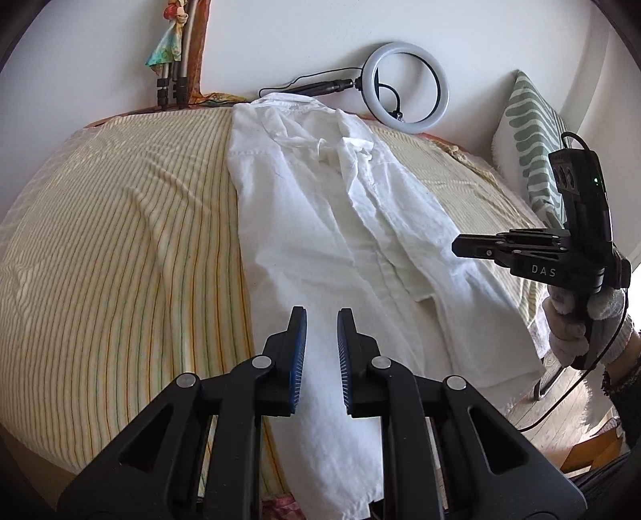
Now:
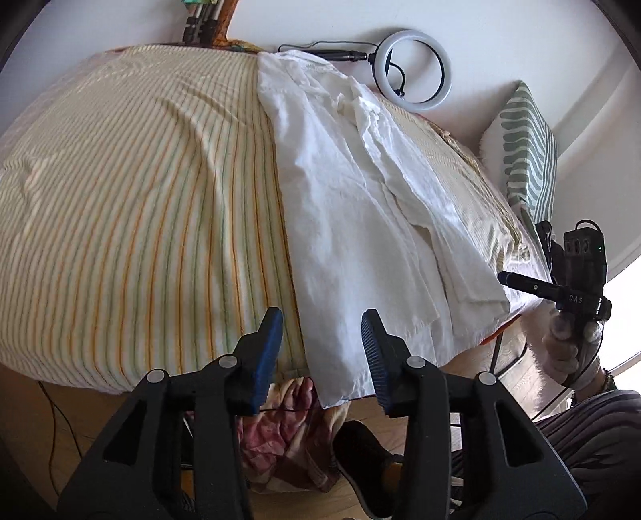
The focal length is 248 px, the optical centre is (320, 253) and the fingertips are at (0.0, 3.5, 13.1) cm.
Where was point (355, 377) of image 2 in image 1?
[344, 509]
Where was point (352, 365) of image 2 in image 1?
[339, 499]
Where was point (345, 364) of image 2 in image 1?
[332, 499]
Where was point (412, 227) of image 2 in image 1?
[416, 304]
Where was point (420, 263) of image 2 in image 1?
[424, 359]
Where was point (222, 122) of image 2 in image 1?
[185, 211]
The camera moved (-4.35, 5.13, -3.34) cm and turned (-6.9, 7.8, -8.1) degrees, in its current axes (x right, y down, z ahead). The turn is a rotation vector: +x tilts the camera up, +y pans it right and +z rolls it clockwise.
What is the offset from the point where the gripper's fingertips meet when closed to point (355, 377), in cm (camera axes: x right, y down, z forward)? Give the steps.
Same point in image 1: (344, 509)
Lens distortion: too large to triangulate
Depth by eye ≈ 12.7 cm
Right of the camera ≈ 2.0 cm
Down from the camera ≈ 7.0 cm
Offset = (right, down, depth) − fingertips = (2.0, 7.0, 12.7) − (0.0, 3.5, 13.1) = (2.0, 3.5, -0.4) cm
Would the fingertips close on that exact spot? no
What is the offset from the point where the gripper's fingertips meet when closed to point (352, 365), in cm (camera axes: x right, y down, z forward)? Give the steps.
Same point in image 1: (339, 499)
Lens distortion: too large to triangulate
Depth by eye ≈ 13.1 cm
Right of the camera ≈ 1.8 cm
Down from the camera ≈ 6.4 cm
Offset = (right, down, depth) − fingertips = (1.8, 6.4, 13.1) − (0.0, 3.5, 13.1) = (1.8, 2.9, 0.0) cm
Would the fingertips close on that exact spot? no
